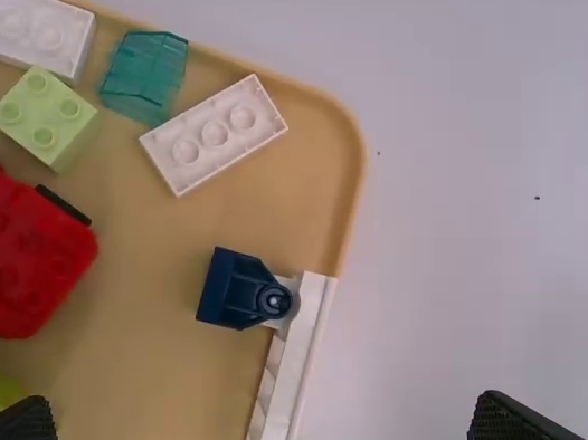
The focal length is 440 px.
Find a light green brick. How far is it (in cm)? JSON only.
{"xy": [43, 115], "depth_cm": 18.0}
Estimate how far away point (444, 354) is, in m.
0.241
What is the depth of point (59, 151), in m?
0.182
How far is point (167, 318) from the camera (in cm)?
20.8
